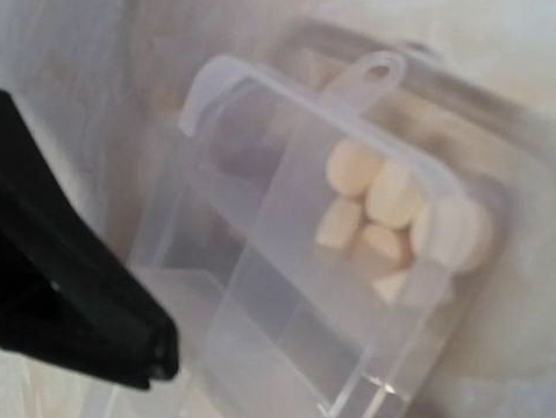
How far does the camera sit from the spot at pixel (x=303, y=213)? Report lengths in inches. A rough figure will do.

Roughly 5 inches from the viewpoint.

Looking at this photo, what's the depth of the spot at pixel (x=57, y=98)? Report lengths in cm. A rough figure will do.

About 24 centimeters from the camera.

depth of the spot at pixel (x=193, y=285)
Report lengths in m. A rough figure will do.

Close to 0.14 meters.

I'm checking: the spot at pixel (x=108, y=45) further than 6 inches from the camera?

Yes.

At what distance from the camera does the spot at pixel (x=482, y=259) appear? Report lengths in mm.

The depth is 90 millimeters.

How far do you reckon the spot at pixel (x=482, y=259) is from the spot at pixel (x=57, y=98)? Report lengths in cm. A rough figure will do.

They're about 20 centimeters apart.

